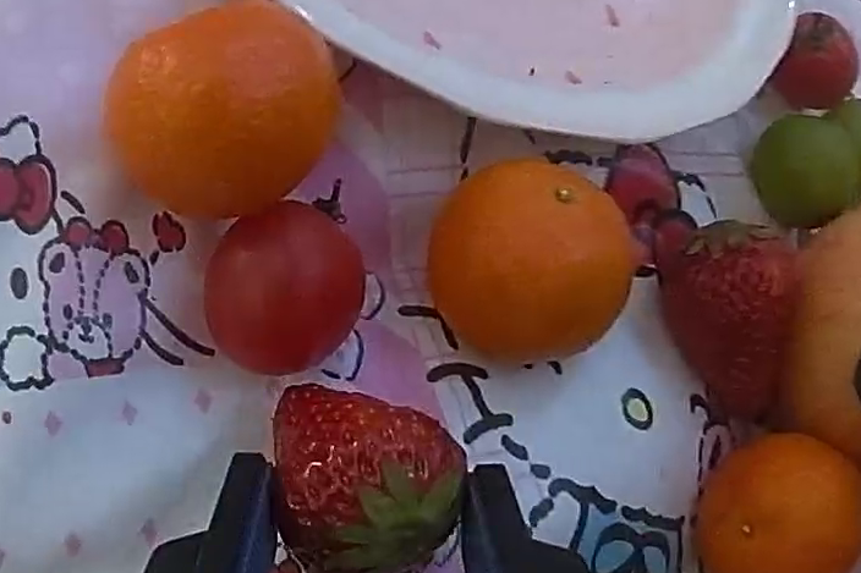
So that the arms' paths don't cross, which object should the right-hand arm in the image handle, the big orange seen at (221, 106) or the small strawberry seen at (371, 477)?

the small strawberry

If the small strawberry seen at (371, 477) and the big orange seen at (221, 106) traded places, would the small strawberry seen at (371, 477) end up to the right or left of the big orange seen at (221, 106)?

left

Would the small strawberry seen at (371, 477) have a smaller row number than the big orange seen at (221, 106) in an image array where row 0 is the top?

no

